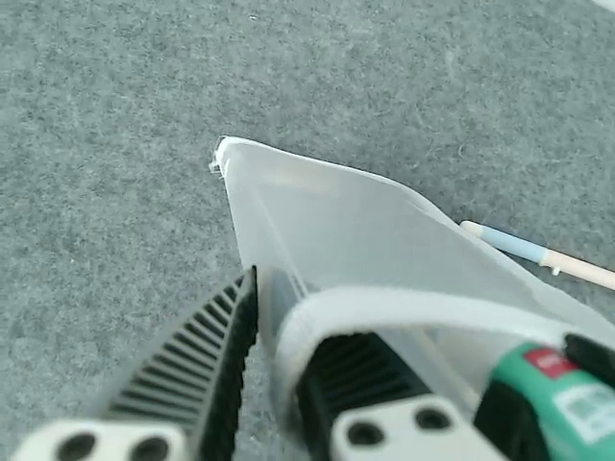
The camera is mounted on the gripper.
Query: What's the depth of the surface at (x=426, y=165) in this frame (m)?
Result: It's roughly 0.301 m from the lens.
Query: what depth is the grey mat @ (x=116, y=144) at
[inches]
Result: That's 10.7 in.
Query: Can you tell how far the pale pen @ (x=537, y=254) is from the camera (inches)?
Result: It's about 11.8 in away.
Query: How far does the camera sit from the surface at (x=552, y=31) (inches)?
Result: It's 13.4 in away.
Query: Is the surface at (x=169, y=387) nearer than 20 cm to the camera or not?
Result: Yes.
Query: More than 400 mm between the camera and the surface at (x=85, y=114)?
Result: No.
